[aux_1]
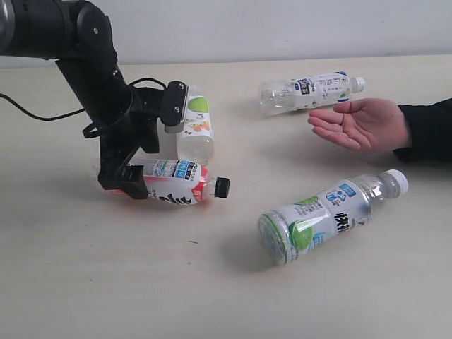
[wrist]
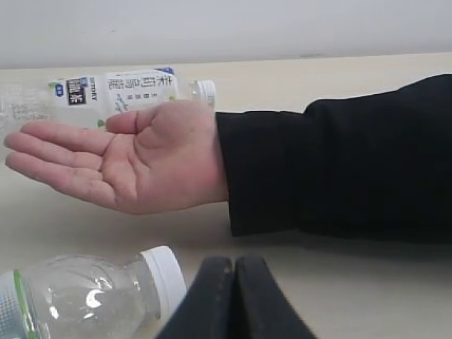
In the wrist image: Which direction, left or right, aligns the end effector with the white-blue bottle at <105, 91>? Left.
